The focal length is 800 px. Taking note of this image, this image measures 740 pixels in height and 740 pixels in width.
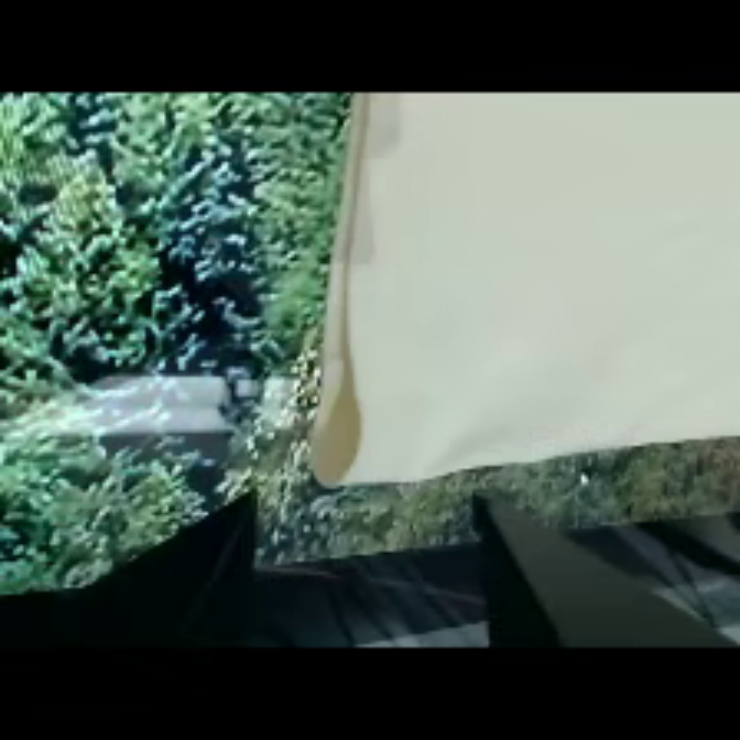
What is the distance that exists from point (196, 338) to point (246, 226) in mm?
33

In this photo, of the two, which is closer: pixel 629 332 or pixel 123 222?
pixel 123 222

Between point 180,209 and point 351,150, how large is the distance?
50mm

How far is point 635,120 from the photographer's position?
0.838ft

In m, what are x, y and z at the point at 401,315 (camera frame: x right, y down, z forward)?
(0.017, -0.021, 0.240)

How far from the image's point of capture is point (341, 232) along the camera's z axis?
0.22 metres

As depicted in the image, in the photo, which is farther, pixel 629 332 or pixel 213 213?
pixel 629 332

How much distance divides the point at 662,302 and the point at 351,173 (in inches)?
5.37

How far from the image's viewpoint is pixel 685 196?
0.910 feet

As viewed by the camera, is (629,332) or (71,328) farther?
(629,332)

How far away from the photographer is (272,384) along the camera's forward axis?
0.760 feet

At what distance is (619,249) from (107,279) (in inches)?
6.69

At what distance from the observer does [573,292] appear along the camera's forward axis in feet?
0.88

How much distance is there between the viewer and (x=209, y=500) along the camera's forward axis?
23.5 centimetres

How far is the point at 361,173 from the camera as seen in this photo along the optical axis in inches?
8.61

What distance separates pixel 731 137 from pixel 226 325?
19.2cm

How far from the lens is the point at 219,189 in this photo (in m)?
0.20

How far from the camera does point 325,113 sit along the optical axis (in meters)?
0.21

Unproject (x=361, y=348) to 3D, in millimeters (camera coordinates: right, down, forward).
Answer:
(5, -11, 238)

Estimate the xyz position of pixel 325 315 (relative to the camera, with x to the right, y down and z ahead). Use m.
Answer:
(-0.006, -0.020, 0.231)
